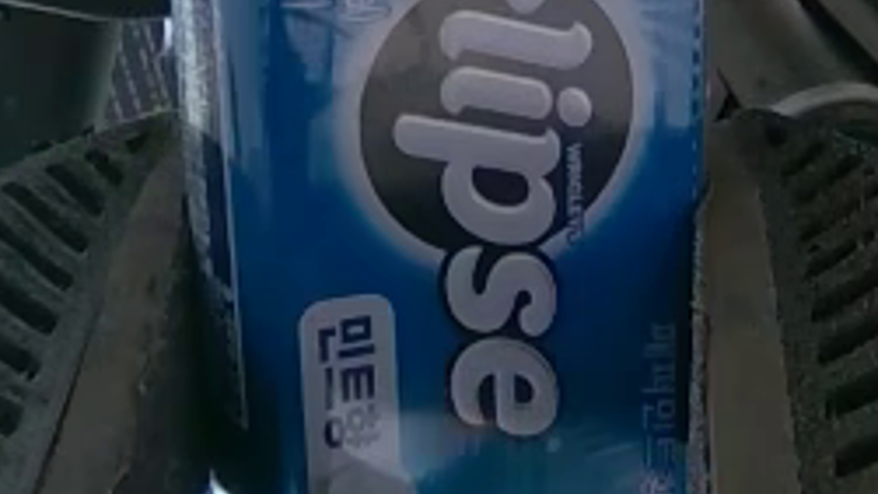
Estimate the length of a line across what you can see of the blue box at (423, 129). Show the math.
Physical size ≈ 3.6 cm
Edges: (194, 129), (697, 129)
Size in the image = 697 − 194 = 503 px
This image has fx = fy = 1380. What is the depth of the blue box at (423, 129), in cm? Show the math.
Depth = focal length × physical size / size in the image = 1380 × 3.6 / 503 = 9.9 cm
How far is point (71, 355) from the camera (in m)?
0.085
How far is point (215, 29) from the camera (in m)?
0.091
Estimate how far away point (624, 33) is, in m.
0.099
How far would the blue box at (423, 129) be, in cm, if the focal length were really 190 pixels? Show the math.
Depth = focal length × physical size / size in the image = 190 × 3.6 / 503 = 1.4 cm
